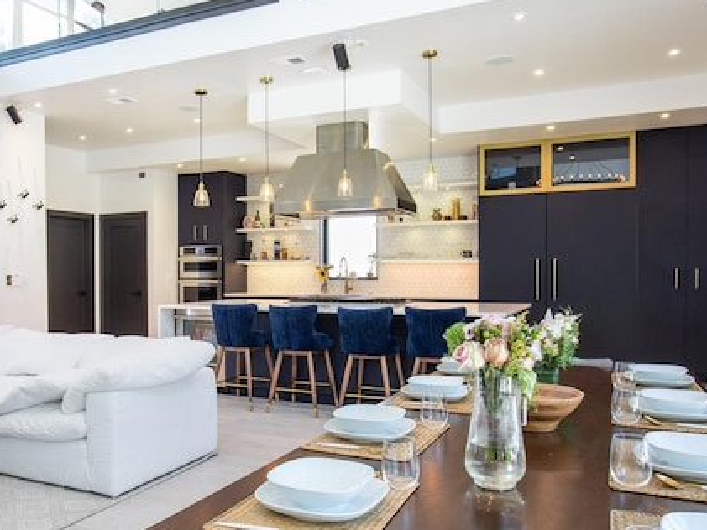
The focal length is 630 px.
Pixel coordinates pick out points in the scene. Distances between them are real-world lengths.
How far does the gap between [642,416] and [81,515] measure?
8.48 ft

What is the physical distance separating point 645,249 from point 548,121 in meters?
1.90

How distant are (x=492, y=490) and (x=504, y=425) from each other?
147mm

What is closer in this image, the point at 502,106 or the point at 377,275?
the point at 502,106

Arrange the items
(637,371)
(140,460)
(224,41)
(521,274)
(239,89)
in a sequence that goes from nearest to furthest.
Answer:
(637,371)
(140,460)
(224,41)
(239,89)
(521,274)

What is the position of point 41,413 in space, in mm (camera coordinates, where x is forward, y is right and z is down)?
(3410, -1780, 846)

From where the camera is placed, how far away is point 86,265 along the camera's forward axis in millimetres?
9621

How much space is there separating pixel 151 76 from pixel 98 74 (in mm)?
533

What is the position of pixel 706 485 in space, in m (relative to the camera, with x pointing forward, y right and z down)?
(1.50, 0.79, 0.50)

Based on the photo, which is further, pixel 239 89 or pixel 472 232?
pixel 472 232

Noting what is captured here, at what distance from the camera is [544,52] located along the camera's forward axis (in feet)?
18.7

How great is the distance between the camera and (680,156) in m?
7.56

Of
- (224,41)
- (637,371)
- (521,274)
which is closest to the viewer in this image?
(637,371)

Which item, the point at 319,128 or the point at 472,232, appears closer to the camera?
the point at 319,128

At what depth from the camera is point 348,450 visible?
1652 millimetres

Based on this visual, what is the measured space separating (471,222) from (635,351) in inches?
97.3

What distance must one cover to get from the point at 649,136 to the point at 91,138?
23.1 feet

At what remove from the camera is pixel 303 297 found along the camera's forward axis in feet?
26.9

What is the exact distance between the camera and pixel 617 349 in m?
7.71

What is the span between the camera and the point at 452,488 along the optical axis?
4.67ft

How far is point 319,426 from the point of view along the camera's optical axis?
4.96 m

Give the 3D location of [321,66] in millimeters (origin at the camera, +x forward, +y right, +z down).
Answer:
(5800, -301, -1783)

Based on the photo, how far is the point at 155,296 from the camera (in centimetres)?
949
